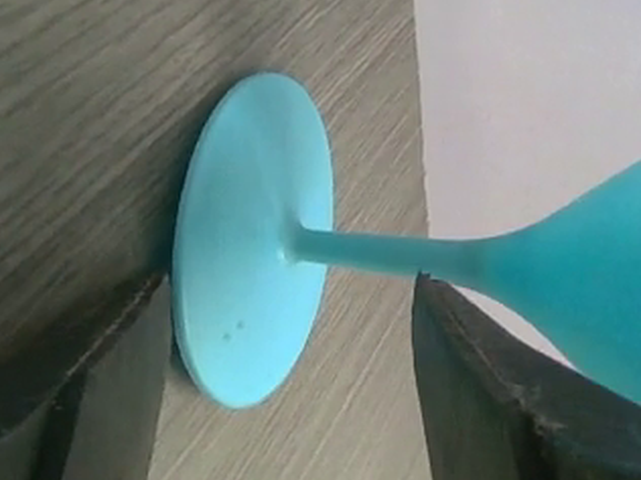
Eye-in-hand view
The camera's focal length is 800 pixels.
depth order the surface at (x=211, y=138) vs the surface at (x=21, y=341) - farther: The surface at (x=211, y=138).
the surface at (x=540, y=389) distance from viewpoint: 9.2 cm.
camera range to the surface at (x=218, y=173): 16.0 cm.
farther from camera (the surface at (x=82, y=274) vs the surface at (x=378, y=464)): The surface at (x=378, y=464).
